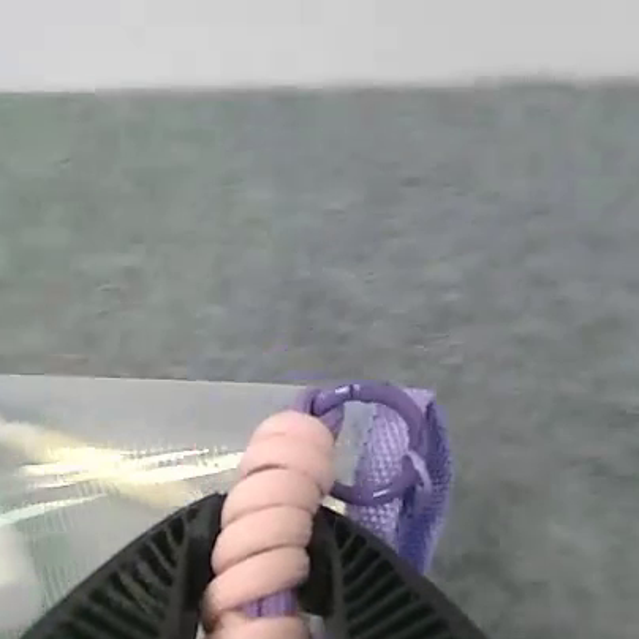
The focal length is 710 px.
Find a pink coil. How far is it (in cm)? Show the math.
Pixel: (260, 552)
Edge pixels: (213, 547), (307, 560)
Span in pixels = √((307 - 213)² + (560 - 547)²) = 95 px
Actual span ≈ 1.5 cm
Distance from the camera = focal length × actual span / span in pixels = 710 × 1.5 / 95 = 11.2 cm
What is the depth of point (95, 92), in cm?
43.6
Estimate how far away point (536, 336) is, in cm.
28.0
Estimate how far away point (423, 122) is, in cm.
39.3
